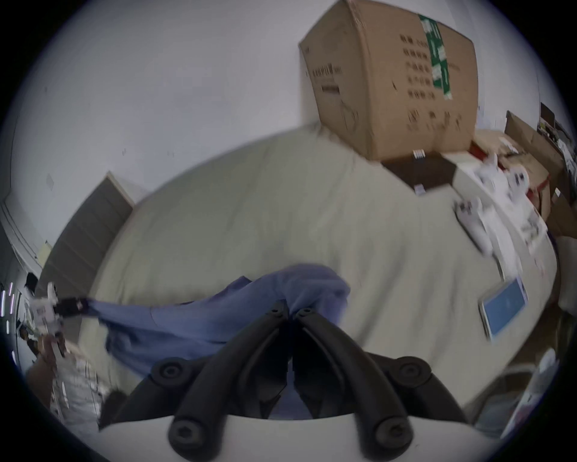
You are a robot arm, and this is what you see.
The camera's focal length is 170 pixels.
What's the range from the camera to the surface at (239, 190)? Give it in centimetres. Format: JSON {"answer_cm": 50}
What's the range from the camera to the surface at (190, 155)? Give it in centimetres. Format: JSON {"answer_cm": 89}
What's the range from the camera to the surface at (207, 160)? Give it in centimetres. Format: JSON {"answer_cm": 91}
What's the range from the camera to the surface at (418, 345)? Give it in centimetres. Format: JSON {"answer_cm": 15}
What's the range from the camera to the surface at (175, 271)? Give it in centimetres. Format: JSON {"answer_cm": 35}
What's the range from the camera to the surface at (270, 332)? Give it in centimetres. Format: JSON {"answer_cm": 7}
